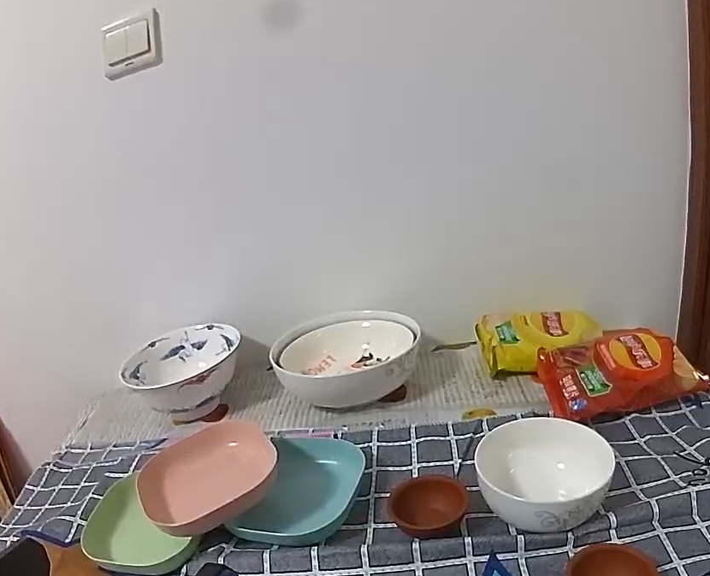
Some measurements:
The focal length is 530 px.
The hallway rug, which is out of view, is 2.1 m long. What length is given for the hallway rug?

2.1 m

Tell me how far into the scene the plain white bowl at pixel <545, 473> sits, measured from the camera.

17.3 in.

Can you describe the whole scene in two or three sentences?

Several bowls, three pastel dishes and two bright snack-style packages are laid out on a surface against a pale wall. A dark checked cloth covers the front part, and a lighter textured covering lies behind it. A light switch is mounted high on the wall at the left.

What is the depth value of the spot at <667, 79>?

25.1 in.

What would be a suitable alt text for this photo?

Assorted bowls, pastel dishes and two colorful packages on a cloth-covered surface by a plain wall.

